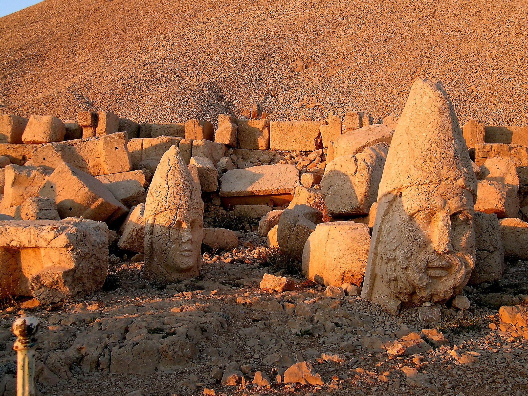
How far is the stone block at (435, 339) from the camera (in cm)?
585.0
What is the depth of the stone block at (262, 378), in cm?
466.0
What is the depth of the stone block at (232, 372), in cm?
480.0
